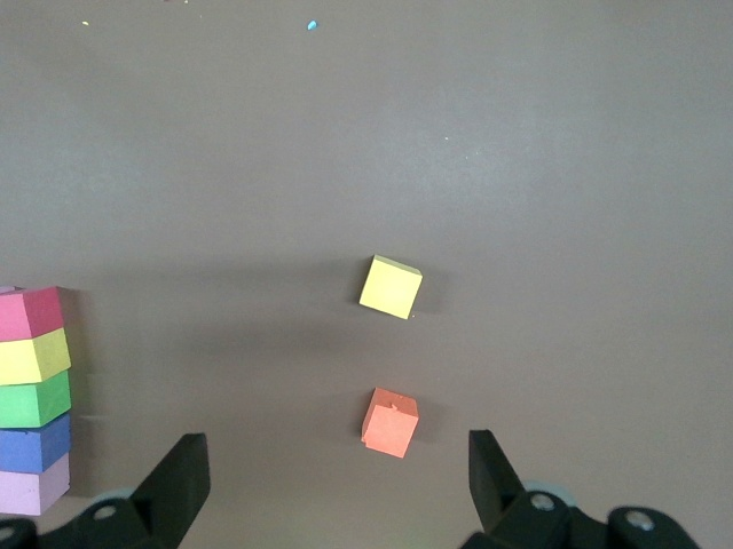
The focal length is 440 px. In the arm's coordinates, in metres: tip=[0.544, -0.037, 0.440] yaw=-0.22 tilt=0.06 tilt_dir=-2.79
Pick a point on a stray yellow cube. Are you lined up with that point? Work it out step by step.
Stray yellow cube: at (393, 283)
Spot straight below the gripper: (372, 278)
Offset right in the picture ≈ 0.025 m
Offset up in the picture ≈ -0.006 m
Picture right, in the arm's axes = (cos(yaw), sin(yaw)) = (cos(-0.22), sin(-0.22)) = (0.976, -0.218)
Picture up, in the arm's axes = (-sin(yaw), cos(yaw)) = (0.218, 0.976)
Move = offset right × picture right + offset up × picture up = 0.025 × (0.976, -0.218) + (-0.006) × (0.218, 0.976) = (0.023, -0.011) m
Target = tip + move = (0.544, -0.037) + (0.023, -0.011) = (0.567, -0.048) m
Length of the move = √(0.023² + (-0.011)²) = 0.025 m
Lined up (within 0.02 m)? 0.025 ≥ 0.02, so no
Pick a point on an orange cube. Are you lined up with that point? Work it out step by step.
Orange cube: at (391, 422)
Spot straight below the gripper: (372, 278)
Offset right in the picture ≈ 0.022 m
Offset up in the picture ≈ -0.189 m
Picture right, in the arm's axes = (cos(yaw), sin(yaw)) = (cos(-0.22), sin(-0.22)) = (0.976, -0.218)
Picture up, in the arm's axes = (-sin(yaw), cos(yaw)) = (0.218, 0.976)
Move = offset right × picture right + offset up × picture up = 0.022 × (0.976, -0.218) + (-0.189) × (0.218, 0.976) = (-0.020, -0.189) m
Target = tip + move = (0.544, -0.037) + (-0.020, -0.189) = (0.524, -0.226) m
Length of the move = √((-0.020)² + (-0.189)²) = 0.190 m
Lined up (within 0.02 m)? 0.190 ≥ 0.02, so no
